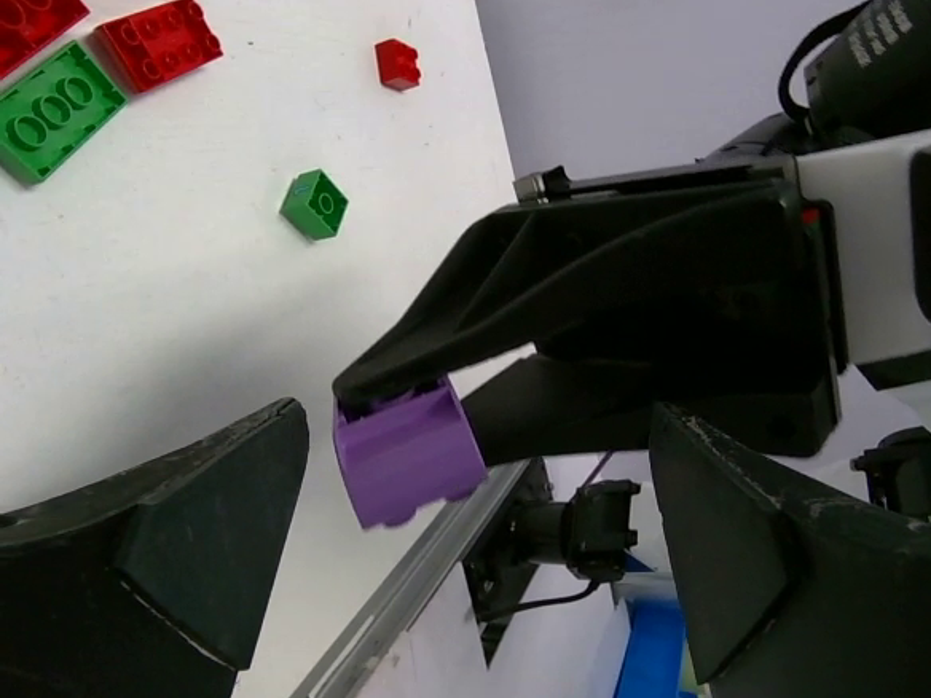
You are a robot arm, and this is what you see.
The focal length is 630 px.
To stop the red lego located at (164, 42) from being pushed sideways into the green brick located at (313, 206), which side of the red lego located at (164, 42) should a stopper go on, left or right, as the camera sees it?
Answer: right
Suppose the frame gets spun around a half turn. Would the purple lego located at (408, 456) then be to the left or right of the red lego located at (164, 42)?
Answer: left
